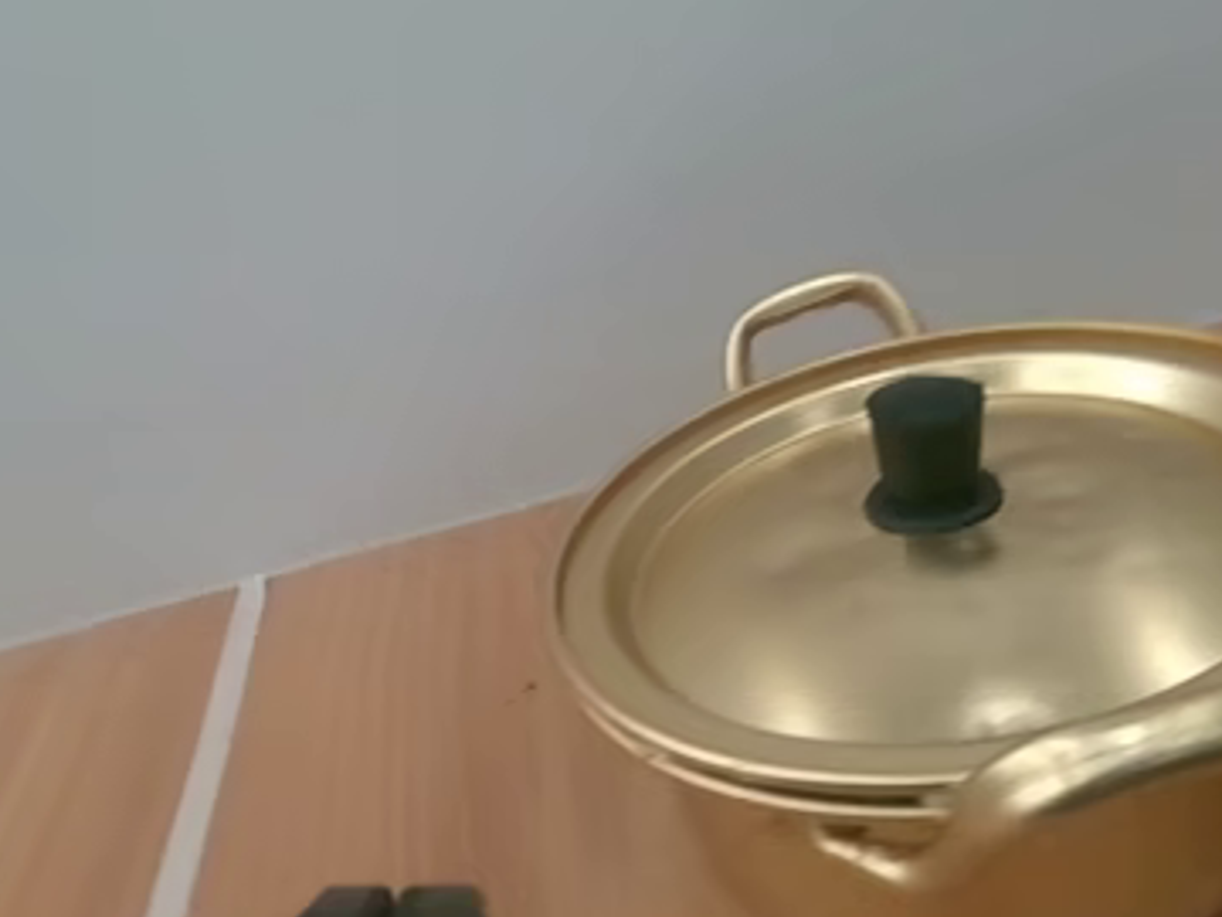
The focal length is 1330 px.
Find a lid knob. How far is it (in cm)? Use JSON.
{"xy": [928, 453], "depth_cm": 25.7}
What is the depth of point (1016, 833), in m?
0.187
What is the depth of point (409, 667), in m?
0.428
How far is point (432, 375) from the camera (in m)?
0.469
